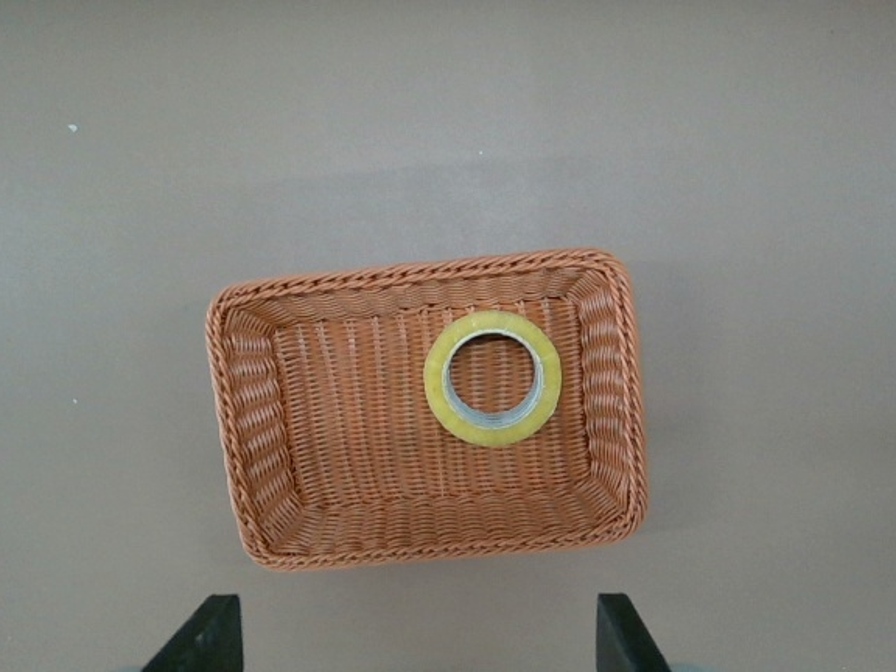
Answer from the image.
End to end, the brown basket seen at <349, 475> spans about 34.1 centimetres.
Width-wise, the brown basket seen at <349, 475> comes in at 24.1 centimetres.
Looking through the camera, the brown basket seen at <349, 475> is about 55.8 centimetres away.
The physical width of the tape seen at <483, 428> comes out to 11.1 centimetres.
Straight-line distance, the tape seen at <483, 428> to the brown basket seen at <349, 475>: 14.5 centimetres.
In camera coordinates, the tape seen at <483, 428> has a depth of 49.3 centimetres.
